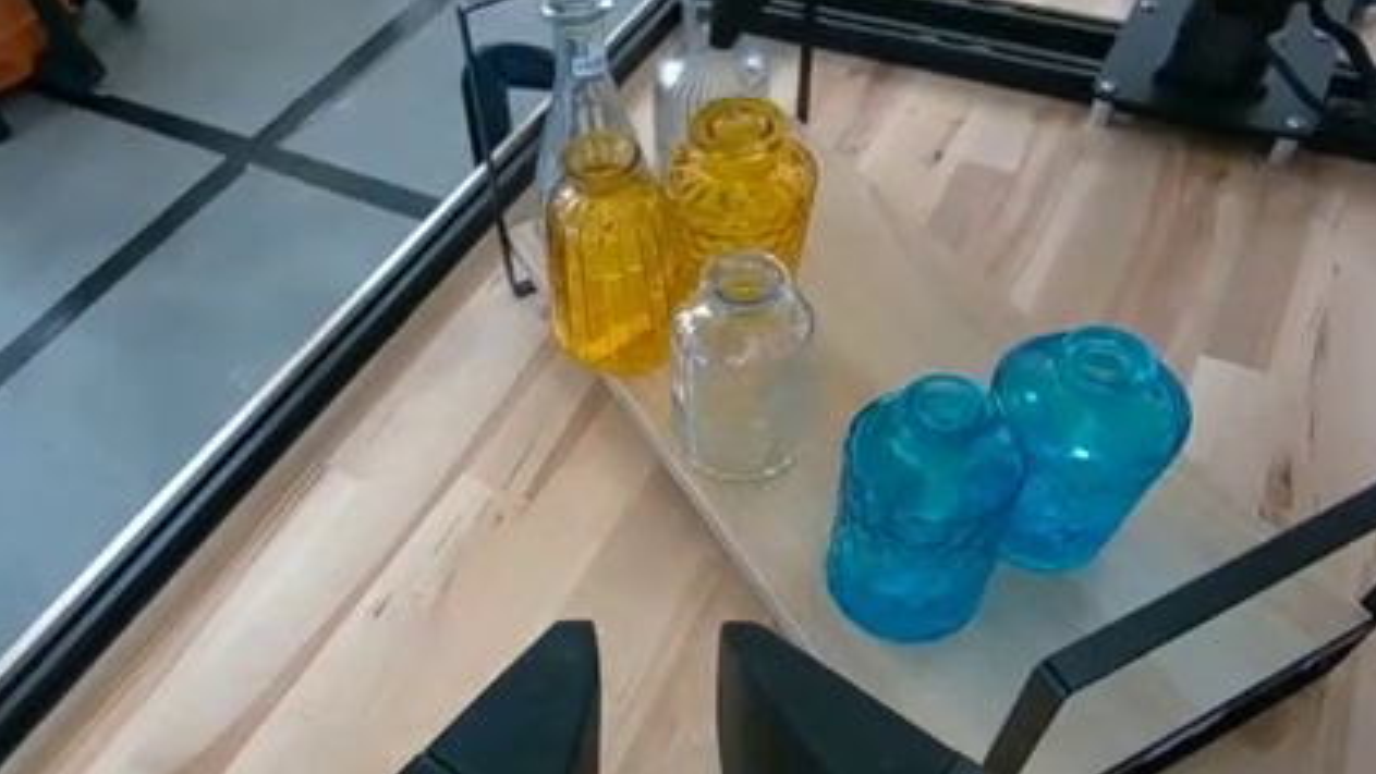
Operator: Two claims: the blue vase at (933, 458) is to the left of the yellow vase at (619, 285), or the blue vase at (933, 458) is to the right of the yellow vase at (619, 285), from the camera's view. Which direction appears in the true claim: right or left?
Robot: right
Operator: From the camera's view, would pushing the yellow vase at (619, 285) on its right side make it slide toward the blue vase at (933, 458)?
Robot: no
